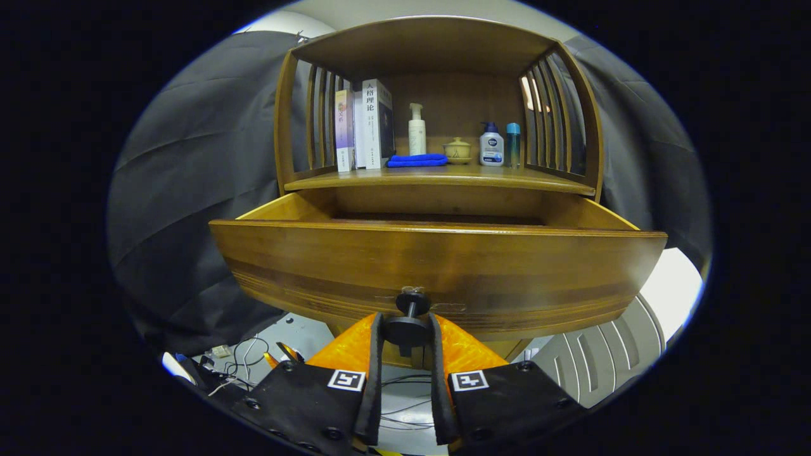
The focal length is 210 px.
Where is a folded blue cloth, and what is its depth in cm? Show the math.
Position in the image: (416, 161)
Opposite edges: (387, 161), (448, 159)
Size in the image = √((448 − 387)² + (161 − 159)²) = 61 px
Physical size ≈ 13.4 cm
Depth = focal length × physical size / size in the image = 210 × 13.4 / 61 = 46.1 cm
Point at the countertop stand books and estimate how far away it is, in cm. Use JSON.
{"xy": [366, 126], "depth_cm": 39.6}
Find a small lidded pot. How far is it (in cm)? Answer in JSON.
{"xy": [458, 151], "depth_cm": 46.6}
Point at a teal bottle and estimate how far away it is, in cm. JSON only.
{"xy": [514, 144], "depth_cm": 43.4}
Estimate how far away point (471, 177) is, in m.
0.255
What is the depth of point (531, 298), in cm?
13.9
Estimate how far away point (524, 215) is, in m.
0.405
